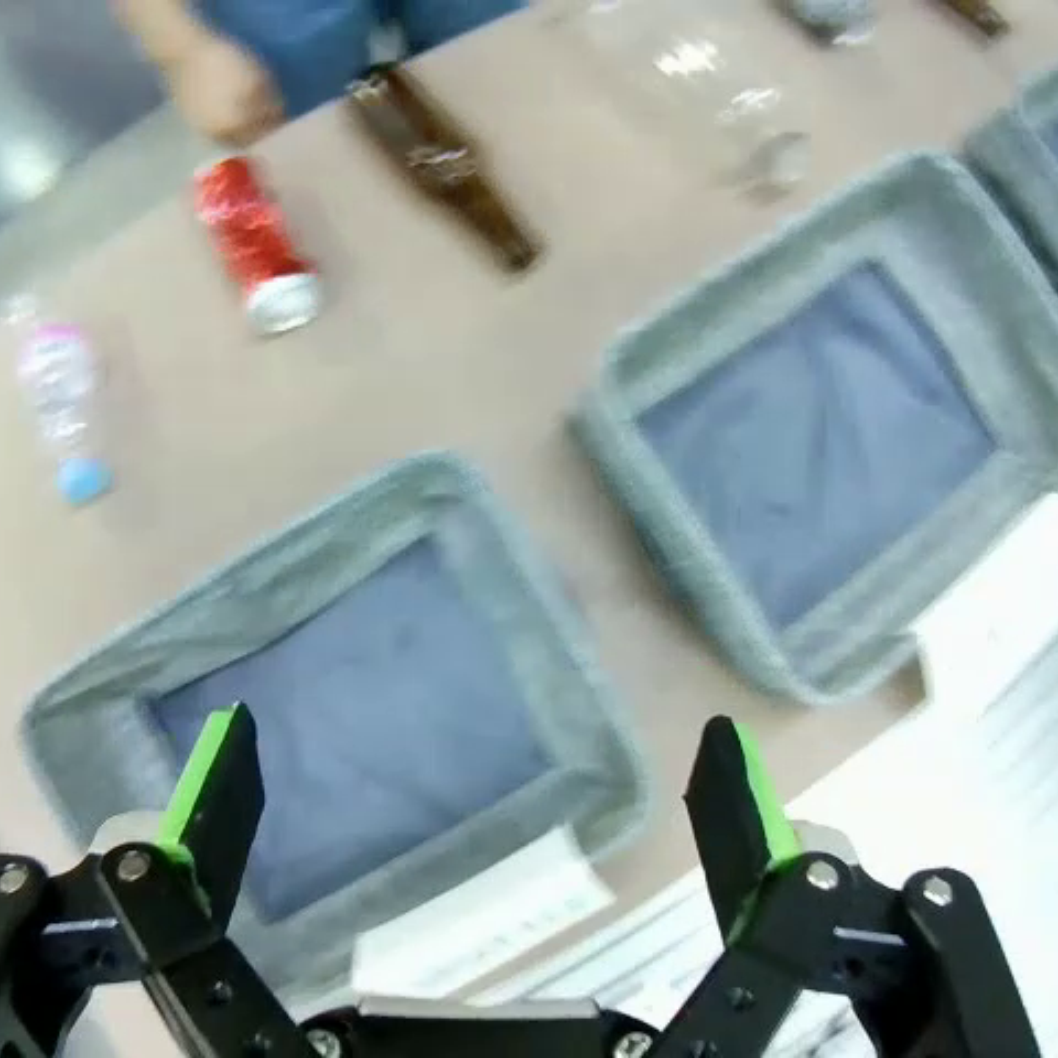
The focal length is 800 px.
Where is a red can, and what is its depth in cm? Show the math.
Position in the image: (252, 243)
Opposite edges: (222, 261), (288, 229)
Span in the image = √((288 - 222)² + (261 - 229)²) = 73 px
Real span ≈ 4.8 cm
Depth = focal length × real span / span in the image = 800 × 4.8 / 73 = 52.6 cm
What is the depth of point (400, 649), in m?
0.47
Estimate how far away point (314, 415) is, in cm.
51.4
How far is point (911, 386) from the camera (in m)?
0.45
